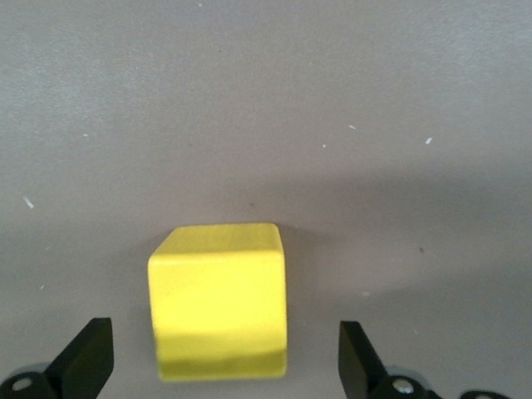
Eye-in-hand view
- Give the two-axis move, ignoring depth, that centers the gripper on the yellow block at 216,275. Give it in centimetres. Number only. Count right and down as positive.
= -0.4, -3.1
